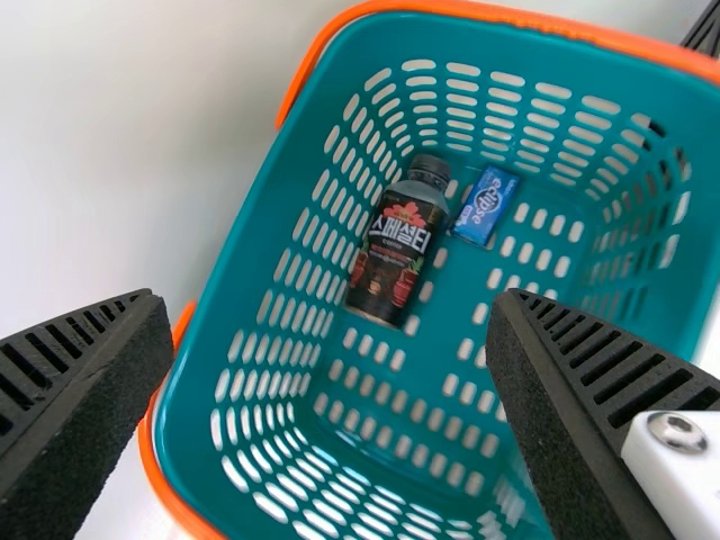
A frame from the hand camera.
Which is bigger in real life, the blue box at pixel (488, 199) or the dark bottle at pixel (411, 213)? The dark bottle
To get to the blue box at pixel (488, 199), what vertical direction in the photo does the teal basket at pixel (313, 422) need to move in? Up
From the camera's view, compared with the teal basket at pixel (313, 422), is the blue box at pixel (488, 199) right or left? Right
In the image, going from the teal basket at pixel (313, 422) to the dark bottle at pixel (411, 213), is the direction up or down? Up
